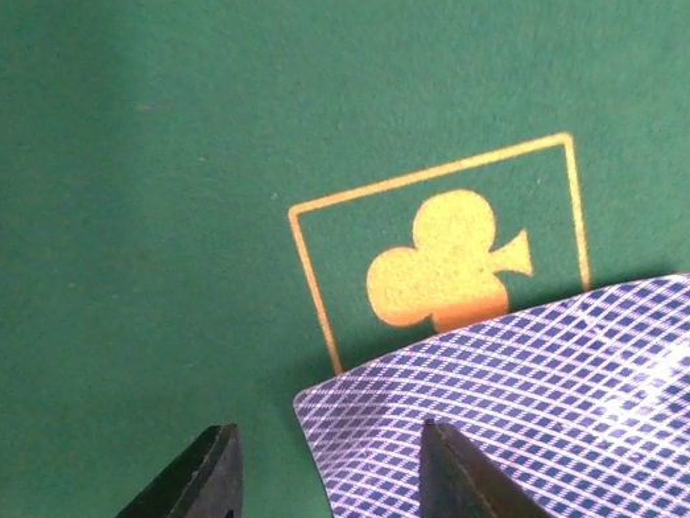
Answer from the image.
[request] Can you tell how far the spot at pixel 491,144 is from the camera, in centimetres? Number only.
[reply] 9.9
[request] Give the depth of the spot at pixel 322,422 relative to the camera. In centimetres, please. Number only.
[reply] 11.3
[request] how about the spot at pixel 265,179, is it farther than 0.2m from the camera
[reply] nope
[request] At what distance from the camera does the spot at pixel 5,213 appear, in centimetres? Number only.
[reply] 9.9
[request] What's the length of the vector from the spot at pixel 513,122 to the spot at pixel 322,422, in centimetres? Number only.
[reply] 7.3
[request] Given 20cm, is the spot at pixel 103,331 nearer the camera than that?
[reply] yep
